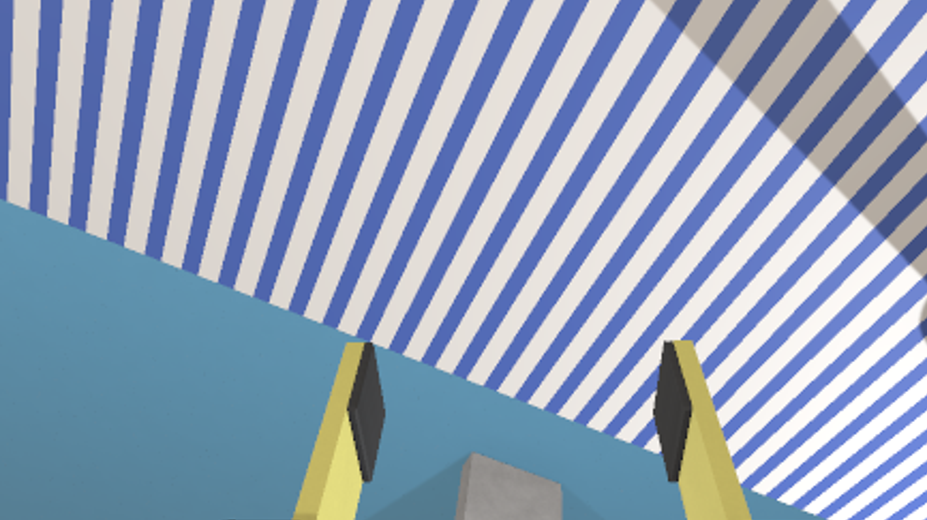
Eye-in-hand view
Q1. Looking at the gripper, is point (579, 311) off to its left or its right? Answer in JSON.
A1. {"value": "right"}

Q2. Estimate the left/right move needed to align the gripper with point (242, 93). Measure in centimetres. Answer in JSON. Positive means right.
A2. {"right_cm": -15.6}

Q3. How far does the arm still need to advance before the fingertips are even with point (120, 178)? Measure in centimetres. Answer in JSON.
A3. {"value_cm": 25.9}

